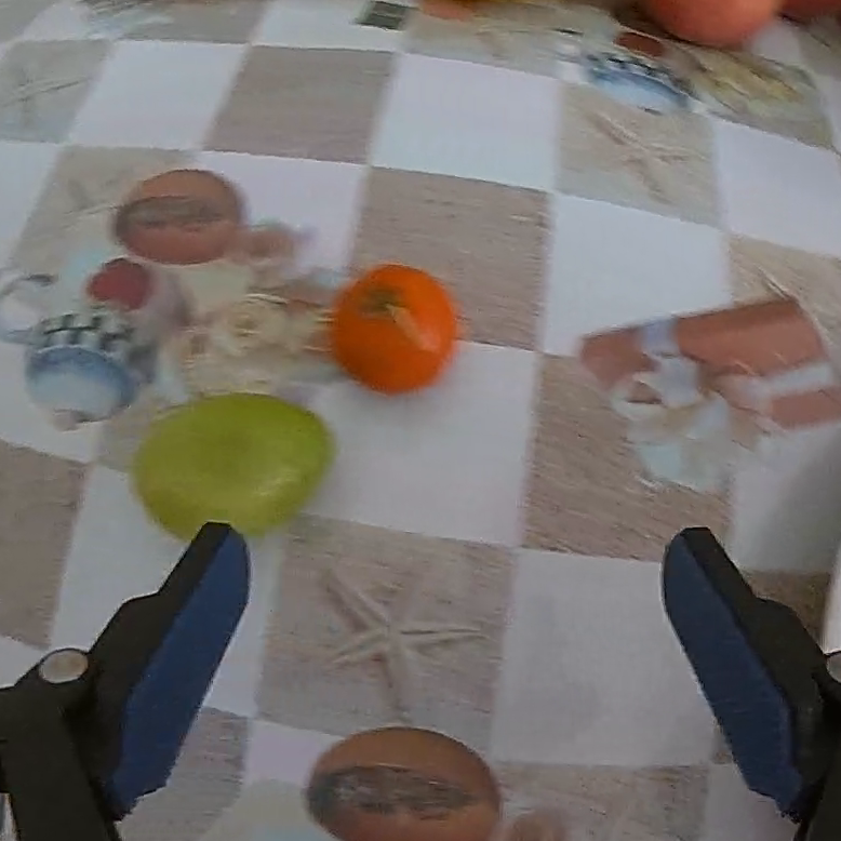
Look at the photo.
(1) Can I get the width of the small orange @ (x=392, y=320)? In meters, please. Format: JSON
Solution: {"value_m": 0.035}
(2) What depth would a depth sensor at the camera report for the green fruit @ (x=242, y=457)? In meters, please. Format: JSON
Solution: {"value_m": 0.157}
